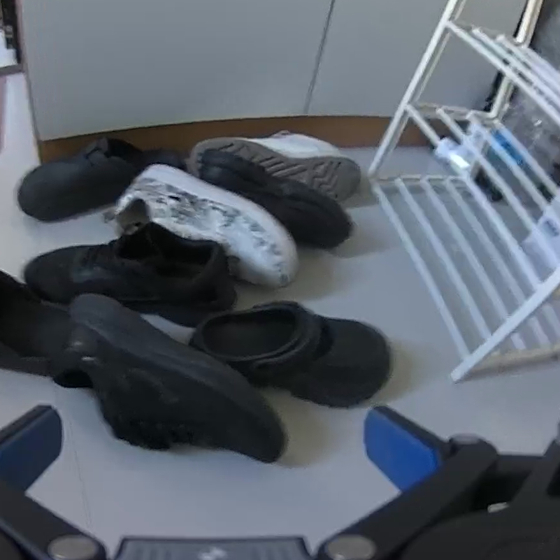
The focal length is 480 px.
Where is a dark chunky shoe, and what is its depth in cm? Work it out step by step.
Position in the image: (330, 362)
Edge pixels: (203, 322), (388, 377)
Size in pixels = sqrt((388 - 203)**2 + (377 - 322)**2) = 193 px
Physical size ~ 24.7 cm
Depth = focal length * physical size / size in pixels = 480 * 24.7 / 193 = 61.4 cm
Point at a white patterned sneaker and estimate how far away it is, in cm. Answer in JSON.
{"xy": [164, 195], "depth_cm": 70.4}
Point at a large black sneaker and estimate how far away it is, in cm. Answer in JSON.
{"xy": [157, 272], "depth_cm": 60.9}
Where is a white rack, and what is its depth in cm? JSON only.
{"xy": [501, 295], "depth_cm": 80.3}
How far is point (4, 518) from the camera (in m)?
0.066
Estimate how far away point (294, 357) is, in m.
0.561
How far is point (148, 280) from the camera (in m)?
0.592
